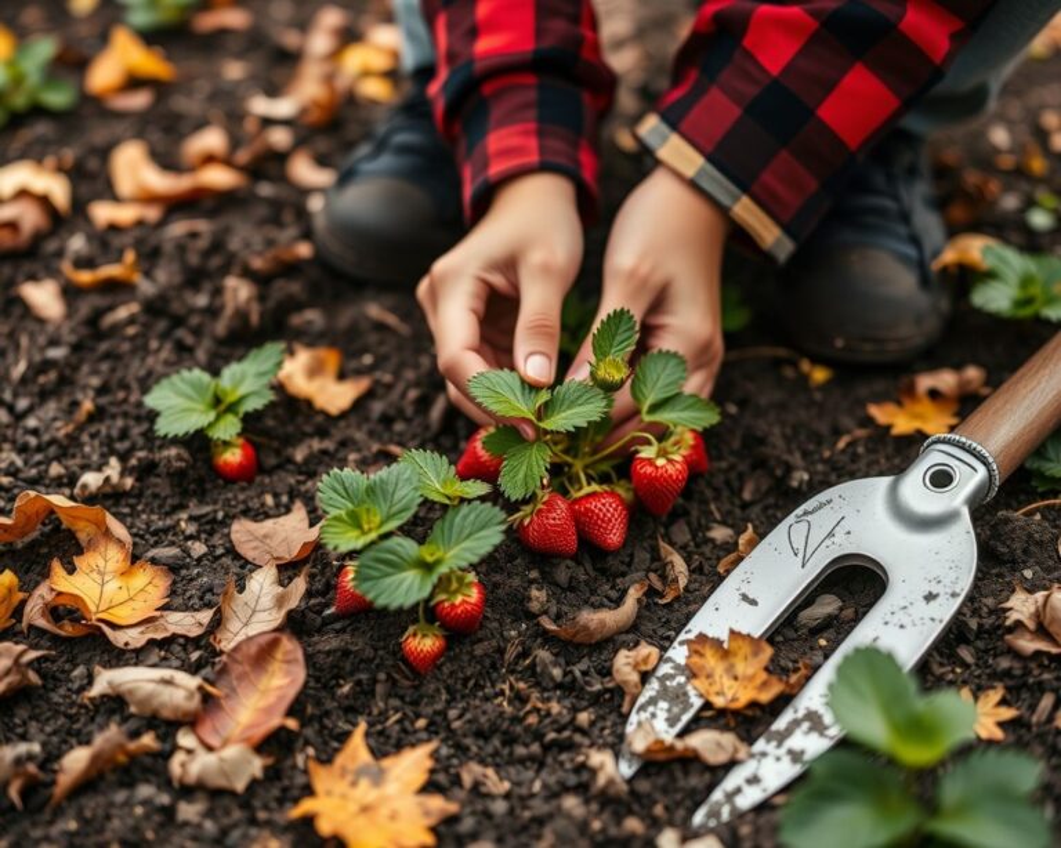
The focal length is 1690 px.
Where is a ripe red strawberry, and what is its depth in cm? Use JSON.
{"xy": [550, 528], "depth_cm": 97.4}
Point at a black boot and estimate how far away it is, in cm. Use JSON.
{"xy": [871, 267], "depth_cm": 115.5}
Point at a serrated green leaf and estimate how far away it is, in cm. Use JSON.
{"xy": [897, 710], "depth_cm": 83.2}
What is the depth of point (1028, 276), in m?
1.14
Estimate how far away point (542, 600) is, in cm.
97.7
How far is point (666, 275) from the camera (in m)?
1.03
